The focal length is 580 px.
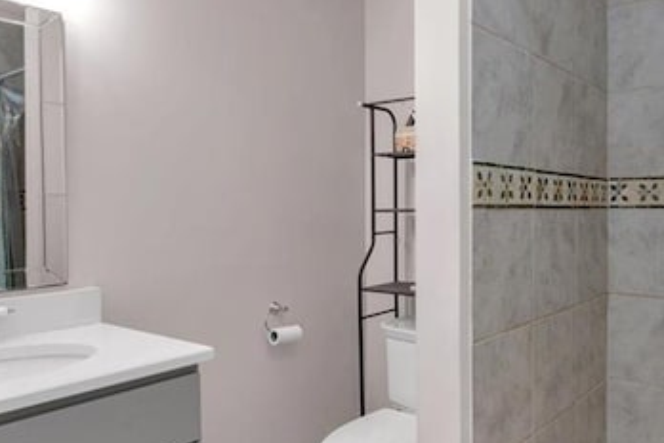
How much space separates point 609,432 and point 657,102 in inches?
47.6

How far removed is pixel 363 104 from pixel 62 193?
1241 mm

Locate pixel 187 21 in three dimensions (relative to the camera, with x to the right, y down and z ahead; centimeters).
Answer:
(-49, -70, 213)

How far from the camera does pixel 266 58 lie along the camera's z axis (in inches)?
93.5

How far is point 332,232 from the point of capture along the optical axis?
264 centimetres

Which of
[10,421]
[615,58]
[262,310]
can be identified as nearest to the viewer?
[10,421]

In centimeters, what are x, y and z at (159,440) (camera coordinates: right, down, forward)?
(-38, 50, 141)

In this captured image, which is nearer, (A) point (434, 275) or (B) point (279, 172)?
(A) point (434, 275)

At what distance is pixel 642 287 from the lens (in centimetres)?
189

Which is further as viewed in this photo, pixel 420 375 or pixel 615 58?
pixel 615 58

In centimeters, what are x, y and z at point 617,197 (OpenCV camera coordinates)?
(103, -9, 195)

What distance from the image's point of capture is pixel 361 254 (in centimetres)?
277

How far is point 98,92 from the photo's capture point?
6.33 ft

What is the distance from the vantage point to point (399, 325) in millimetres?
2355

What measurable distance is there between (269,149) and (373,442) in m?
1.18

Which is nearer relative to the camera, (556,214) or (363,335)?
(556,214)

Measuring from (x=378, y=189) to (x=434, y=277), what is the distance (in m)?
1.42

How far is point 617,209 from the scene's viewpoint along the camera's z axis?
6.40 feet

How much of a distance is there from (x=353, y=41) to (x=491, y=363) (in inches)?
71.6

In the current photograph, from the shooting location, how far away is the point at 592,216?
6.06 ft

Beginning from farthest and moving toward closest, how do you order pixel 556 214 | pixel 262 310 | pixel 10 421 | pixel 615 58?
1. pixel 262 310
2. pixel 615 58
3. pixel 556 214
4. pixel 10 421

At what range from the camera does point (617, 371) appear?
6.41ft

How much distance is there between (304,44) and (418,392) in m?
1.65
